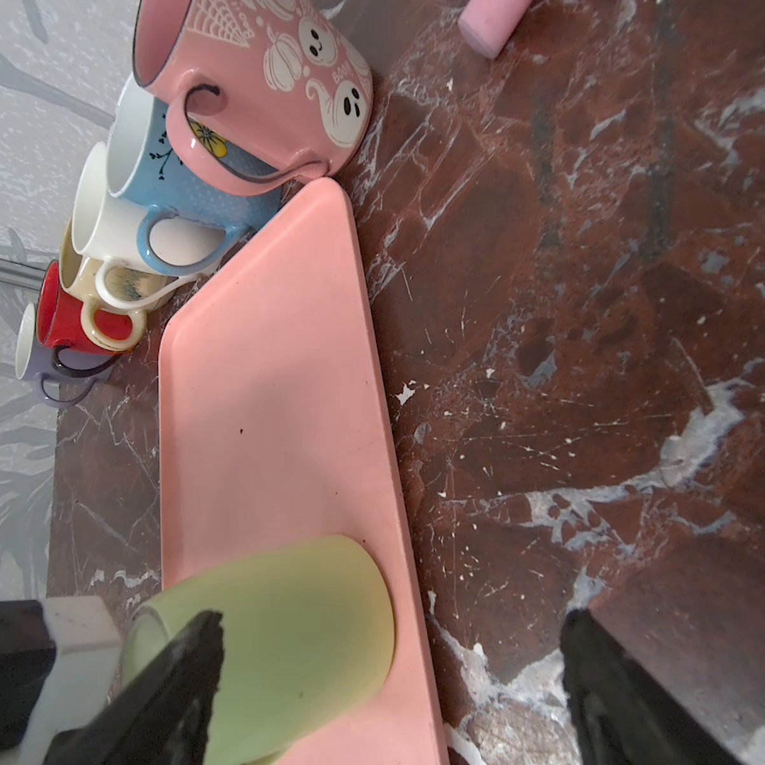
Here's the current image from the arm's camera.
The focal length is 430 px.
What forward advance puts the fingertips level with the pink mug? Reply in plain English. Still 8.1 inches.
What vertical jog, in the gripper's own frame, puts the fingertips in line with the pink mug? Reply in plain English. Nudge it 4.9 inches up.
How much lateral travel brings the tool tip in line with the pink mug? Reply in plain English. Approximately 2.6 inches to the left.
